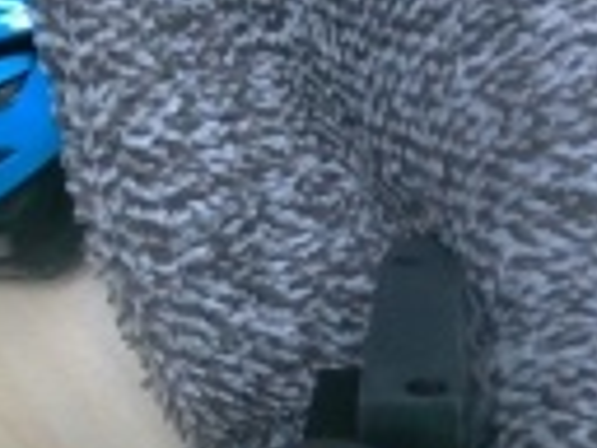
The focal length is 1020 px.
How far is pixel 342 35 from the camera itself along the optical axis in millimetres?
102

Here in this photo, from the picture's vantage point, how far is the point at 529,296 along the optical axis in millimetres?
90

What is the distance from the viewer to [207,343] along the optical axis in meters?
0.10

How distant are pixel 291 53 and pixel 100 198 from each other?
0.02 meters

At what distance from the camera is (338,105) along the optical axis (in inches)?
4.00

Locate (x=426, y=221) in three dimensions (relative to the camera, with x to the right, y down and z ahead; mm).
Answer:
(13, 0, 98)

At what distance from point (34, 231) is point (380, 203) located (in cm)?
5.2

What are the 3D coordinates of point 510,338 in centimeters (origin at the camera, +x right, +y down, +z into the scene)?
(1.9, 1.0, 8.9)

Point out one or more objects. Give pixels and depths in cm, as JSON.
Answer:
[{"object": "bunched grey terry cloth", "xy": [473, 49], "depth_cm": 9.7}]

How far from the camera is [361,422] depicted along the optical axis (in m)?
0.07

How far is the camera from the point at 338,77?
102 millimetres

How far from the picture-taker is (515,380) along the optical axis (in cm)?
8.7

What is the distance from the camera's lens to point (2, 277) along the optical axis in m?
0.14
